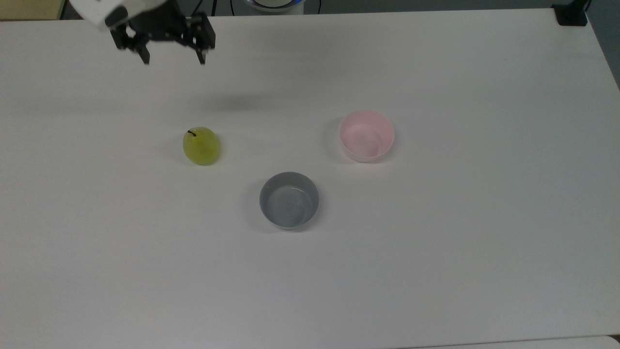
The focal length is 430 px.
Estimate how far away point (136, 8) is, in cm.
54.8
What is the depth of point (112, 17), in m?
0.535
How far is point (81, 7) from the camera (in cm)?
52.8
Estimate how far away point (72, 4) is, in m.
0.534
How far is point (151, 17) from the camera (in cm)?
58.3
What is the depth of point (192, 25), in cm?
64.6
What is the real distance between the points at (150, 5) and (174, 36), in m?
0.092
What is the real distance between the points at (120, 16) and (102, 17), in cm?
2.4
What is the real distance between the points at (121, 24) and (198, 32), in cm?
11.3
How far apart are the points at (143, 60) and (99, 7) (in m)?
0.192
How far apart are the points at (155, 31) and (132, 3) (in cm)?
7.2
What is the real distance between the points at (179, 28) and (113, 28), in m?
0.096
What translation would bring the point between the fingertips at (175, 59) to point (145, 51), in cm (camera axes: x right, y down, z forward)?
-4.4, -0.9, -1.8
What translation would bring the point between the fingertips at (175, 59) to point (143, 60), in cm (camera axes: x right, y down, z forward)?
-4.7, 0.6, -1.8
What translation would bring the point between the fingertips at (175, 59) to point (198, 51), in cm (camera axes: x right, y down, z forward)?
4.8, -0.4, -3.6
